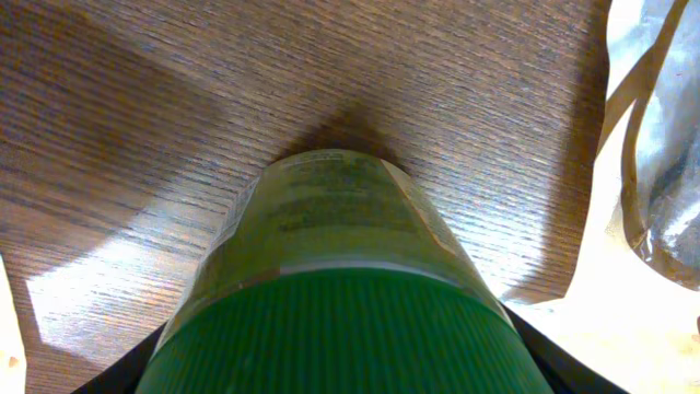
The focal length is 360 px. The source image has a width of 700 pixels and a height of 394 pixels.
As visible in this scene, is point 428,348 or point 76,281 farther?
point 76,281

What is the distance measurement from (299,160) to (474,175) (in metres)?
0.054

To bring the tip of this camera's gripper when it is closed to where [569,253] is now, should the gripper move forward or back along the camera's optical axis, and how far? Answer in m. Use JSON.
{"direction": "forward", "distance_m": 0.030}

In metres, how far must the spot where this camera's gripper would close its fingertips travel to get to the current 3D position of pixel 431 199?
0.046

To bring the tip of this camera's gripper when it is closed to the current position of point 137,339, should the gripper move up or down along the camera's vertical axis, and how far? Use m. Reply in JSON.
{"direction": "down", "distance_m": 0.019}

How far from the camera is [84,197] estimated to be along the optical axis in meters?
0.107

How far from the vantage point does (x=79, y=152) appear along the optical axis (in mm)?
101

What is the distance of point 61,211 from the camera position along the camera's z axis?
0.108m

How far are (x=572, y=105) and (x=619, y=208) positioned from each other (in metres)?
0.034

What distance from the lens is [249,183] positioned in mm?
106

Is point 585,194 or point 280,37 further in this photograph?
point 585,194

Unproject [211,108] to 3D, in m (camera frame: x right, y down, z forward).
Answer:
(-0.039, -0.025, 0.098)

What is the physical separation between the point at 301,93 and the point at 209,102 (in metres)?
0.025

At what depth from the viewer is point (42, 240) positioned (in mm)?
111

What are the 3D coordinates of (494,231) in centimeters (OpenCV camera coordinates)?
(4.9, 1.1, 12.0)

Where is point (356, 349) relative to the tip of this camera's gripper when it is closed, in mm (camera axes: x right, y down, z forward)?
(2, -14, -49)

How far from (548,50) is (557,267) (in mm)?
75

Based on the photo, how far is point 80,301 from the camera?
121 millimetres

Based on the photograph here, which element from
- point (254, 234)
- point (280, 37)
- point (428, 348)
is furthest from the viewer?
point (280, 37)

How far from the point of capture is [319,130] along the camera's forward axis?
4.03 inches

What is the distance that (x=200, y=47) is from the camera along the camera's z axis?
92 mm

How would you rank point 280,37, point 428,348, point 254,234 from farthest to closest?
point 280,37
point 254,234
point 428,348

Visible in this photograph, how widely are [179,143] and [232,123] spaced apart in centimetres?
1.7

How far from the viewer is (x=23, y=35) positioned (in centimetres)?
8.8

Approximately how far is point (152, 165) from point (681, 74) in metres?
0.147

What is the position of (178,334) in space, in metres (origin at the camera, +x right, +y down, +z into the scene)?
(-0.027, 0.021, 0.056)
